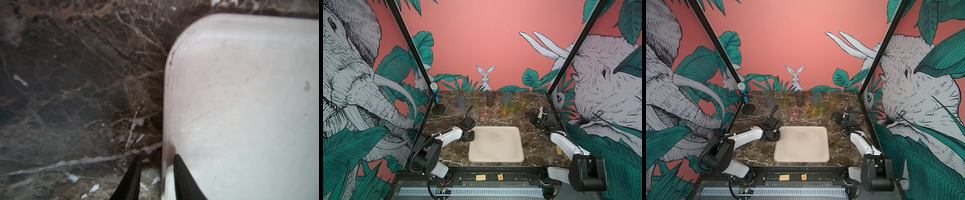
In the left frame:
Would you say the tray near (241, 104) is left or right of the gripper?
Right for the tray near (241, 104).
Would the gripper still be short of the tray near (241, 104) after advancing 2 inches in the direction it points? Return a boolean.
false
